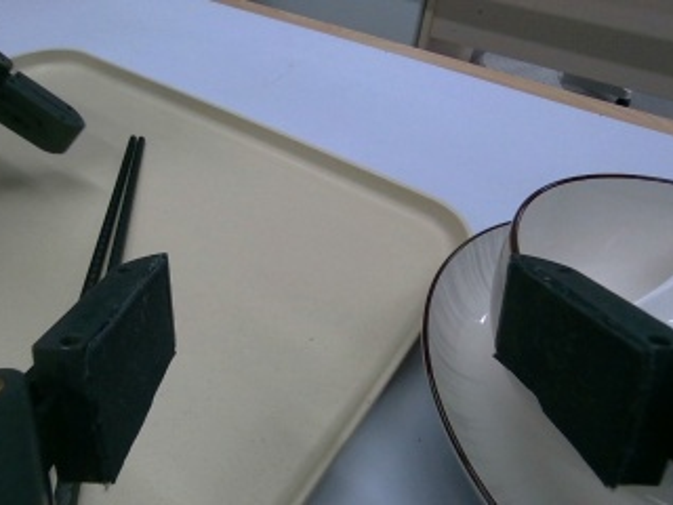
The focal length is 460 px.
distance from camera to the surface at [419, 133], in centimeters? Approximately 33.7 cm.
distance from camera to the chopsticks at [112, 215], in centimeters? Approximately 22.9 cm.
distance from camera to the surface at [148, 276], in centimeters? Approximately 8.2 cm.
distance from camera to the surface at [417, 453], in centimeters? Approximately 16.2 cm.
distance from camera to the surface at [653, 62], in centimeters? Approximately 116.3 cm.
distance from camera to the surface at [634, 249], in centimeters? Approximately 17.9 cm.
